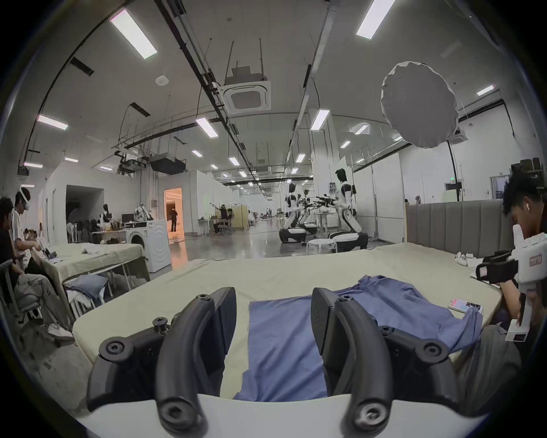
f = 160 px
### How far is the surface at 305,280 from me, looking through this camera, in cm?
76.4 cm

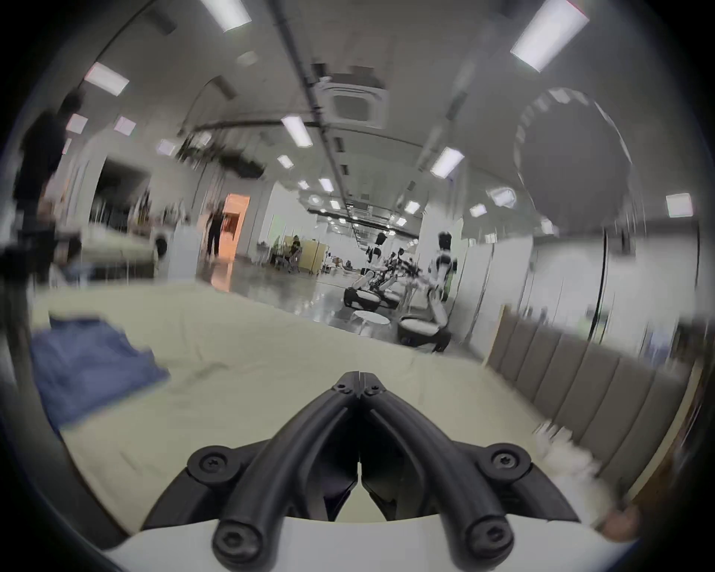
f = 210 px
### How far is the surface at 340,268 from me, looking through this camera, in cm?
809.9 cm

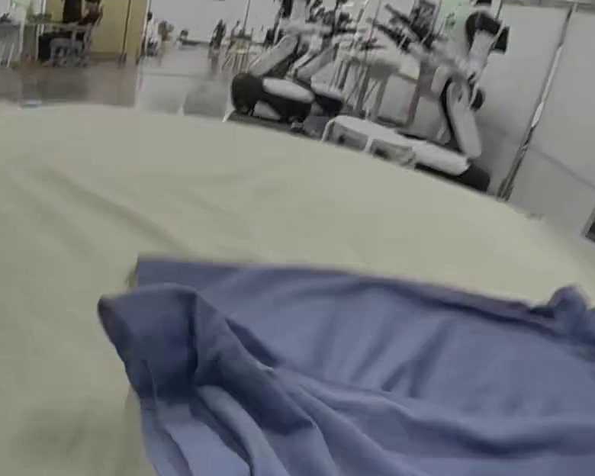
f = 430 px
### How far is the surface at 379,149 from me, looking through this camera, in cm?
155.9 cm

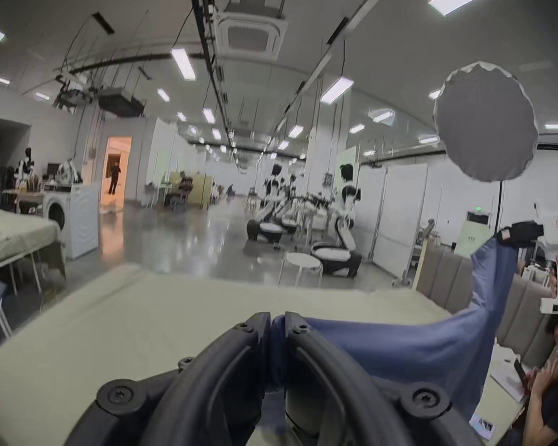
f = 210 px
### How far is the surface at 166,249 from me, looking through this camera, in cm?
279.5 cm

